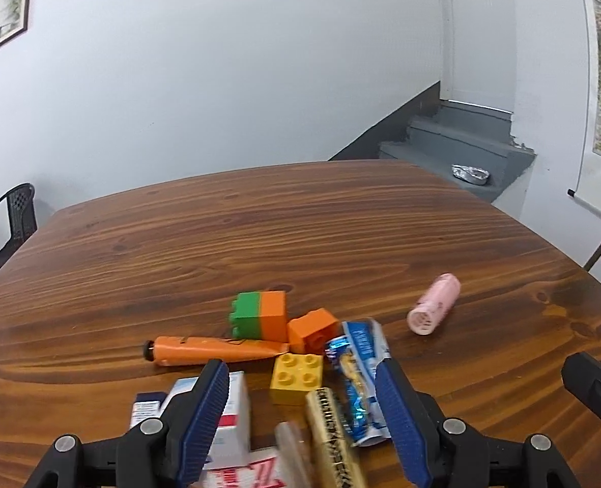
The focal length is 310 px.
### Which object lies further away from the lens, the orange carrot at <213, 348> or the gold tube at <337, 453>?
orange carrot

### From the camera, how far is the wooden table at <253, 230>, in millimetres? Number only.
432

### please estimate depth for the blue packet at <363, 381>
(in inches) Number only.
7.0

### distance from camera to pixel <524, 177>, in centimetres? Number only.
120.0

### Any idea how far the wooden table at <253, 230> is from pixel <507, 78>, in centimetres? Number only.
170.0

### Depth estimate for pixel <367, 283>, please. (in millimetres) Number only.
312

